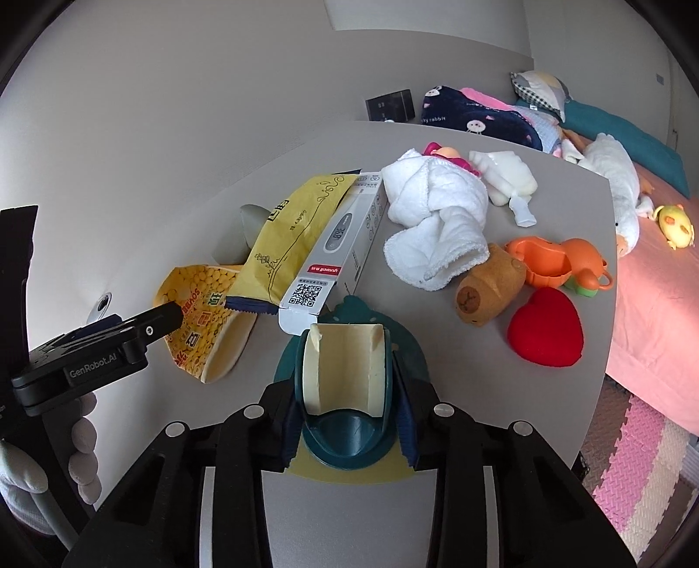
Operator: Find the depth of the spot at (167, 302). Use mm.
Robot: ~157 mm.
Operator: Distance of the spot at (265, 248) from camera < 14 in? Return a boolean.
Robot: True
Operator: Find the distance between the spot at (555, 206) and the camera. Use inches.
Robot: ~7.7 in.
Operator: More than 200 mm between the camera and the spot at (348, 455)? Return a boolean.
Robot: False
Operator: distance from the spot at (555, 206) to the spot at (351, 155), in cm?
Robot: ~27.2 cm.
